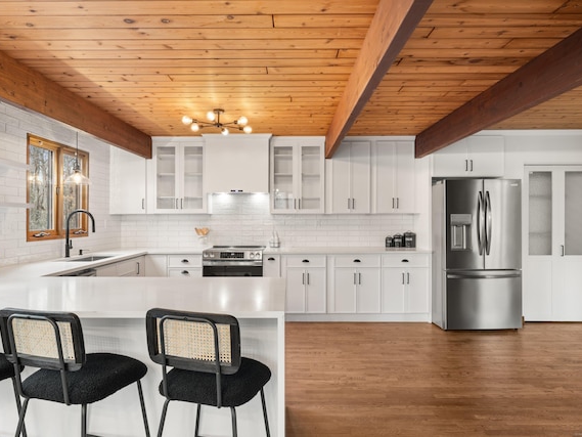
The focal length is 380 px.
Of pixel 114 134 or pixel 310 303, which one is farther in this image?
pixel 310 303

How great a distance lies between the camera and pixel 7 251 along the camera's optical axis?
3.36 m

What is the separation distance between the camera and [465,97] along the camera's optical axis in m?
3.50

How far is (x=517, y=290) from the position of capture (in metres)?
4.60

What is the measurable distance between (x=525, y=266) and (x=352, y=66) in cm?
374

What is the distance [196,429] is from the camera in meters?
1.85

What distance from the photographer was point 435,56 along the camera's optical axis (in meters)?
2.64

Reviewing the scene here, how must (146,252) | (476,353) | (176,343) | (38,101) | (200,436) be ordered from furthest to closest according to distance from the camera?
(146,252) → (476,353) → (38,101) → (200,436) → (176,343)

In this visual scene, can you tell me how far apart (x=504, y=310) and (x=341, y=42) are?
3818mm

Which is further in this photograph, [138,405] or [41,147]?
[41,147]

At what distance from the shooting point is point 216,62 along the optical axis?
268 centimetres

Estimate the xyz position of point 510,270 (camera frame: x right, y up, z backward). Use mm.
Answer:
(2596, -617, -4570)

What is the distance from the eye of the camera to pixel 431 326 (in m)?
4.71

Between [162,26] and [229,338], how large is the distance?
1767 millimetres

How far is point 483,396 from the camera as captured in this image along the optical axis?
9.45ft

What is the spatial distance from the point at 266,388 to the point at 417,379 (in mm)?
1617

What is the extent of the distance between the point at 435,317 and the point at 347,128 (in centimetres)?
278

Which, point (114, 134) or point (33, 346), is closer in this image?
point (33, 346)

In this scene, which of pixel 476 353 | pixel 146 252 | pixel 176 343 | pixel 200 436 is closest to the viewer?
pixel 176 343

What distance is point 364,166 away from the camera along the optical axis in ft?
16.8

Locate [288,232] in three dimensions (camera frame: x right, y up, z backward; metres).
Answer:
(-0.03, -0.20, -5.43)

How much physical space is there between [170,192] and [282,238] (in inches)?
66.0

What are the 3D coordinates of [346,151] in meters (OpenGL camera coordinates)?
(0.73, 0.88, -5.11)
